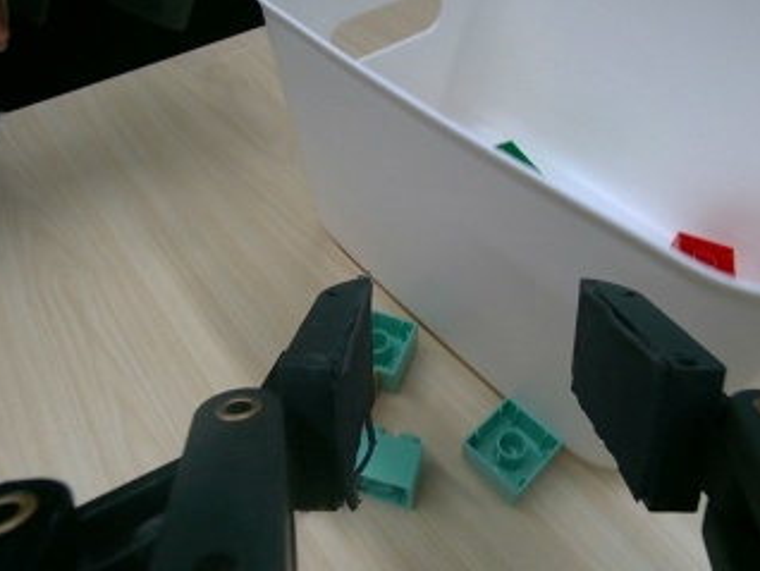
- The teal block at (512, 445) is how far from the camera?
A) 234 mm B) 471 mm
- A
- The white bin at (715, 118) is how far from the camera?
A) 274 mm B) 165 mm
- A
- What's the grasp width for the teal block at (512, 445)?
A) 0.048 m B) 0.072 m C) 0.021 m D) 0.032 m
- D
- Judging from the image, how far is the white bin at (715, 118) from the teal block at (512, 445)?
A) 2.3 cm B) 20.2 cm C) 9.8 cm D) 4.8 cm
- B
